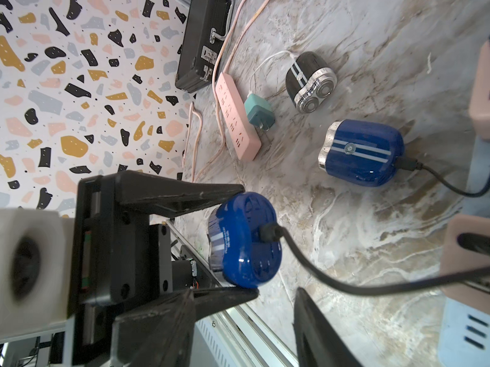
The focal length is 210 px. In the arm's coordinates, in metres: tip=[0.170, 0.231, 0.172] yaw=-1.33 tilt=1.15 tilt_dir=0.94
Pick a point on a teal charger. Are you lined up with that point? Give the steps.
Teal charger: pixel (258, 107)
Where the gripper would land if lowered straight down: (391, 278)
Error right in the picture: about -0.123 m
Error up in the picture: about 0.219 m
Picture right, in the arm's axes = (cos(yaw), sin(yaw)) = (cos(-1.33), sin(-1.33)) = (0.238, -0.971)
Picture up, in the arm's axes = (-sin(yaw), cos(yaw)) = (0.971, 0.238)
Move = error right * picture right + error up * picture up = -0.123 * (0.238, -0.971) + 0.219 * (0.971, 0.238) = (0.183, 0.172) m
New position = tip + move = (0.170, 0.231) + (0.183, 0.172) = (0.353, 0.403) m
Distance to move = sqrt(0.183^2 + 0.172^2) = 0.251 m
Lined up (within 0.02 m)? 0.251 >= 0.02, so no
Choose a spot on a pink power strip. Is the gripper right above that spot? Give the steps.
Pink power strip: pixel (243, 134)
Where the gripper would land if lowered straight down: (391, 278)
Error right in the picture: about -0.173 m
Error up in the picture: about 0.201 m
Picture right, in the arm's axes = (cos(yaw), sin(yaw)) = (cos(-1.33), sin(-1.33)) = (0.238, -0.971)
Picture up, in the arm's axes = (-sin(yaw), cos(yaw)) = (0.971, 0.238)
Move = error right * picture right + error up * picture up = -0.173 * (0.238, -0.971) + 0.201 * (0.971, 0.238) = (0.154, 0.216) m
New position = tip + move = (0.170, 0.231) + (0.154, 0.216) = (0.324, 0.447) m
Distance to move = sqrt(0.154^2 + 0.216^2) = 0.265 m
Lined up (within 0.02 m)? 0.265 >= 0.02, so no
